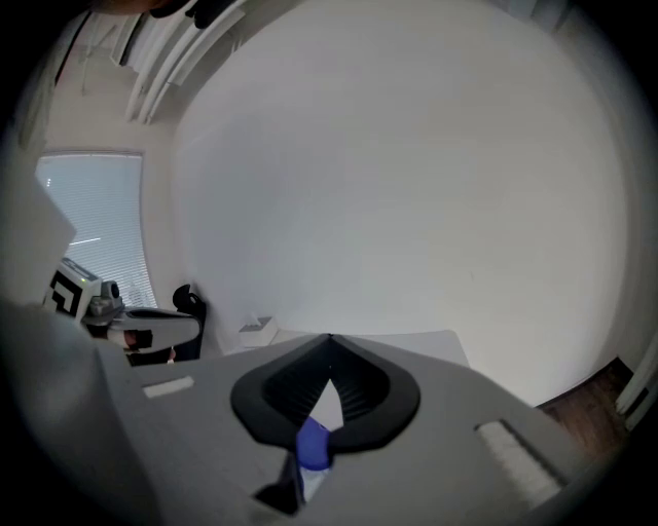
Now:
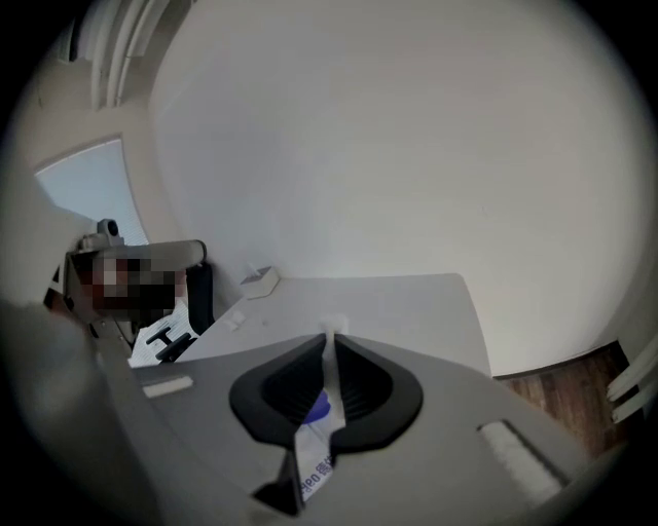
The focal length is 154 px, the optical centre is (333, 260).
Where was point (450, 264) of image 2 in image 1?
[443, 322]
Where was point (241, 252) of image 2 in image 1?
[241, 298]
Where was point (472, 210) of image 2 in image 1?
[460, 275]
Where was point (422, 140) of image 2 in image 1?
[419, 219]
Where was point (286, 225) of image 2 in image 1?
[292, 281]
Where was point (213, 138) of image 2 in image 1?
[232, 187]
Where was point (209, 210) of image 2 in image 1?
[215, 251]
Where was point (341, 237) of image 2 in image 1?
[345, 297]
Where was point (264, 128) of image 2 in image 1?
[283, 192]
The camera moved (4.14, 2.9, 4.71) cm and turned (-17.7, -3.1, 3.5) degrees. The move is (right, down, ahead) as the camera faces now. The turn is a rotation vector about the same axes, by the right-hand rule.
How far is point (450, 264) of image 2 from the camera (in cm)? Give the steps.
In image 1: (443, 322)
Lens distortion: too large to triangulate
Depth ≈ 34.6 cm
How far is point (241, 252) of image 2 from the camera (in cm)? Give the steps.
In image 1: (241, 298)
Lens distortion: too large to triangulate
Depth ≈ 67.7 cm
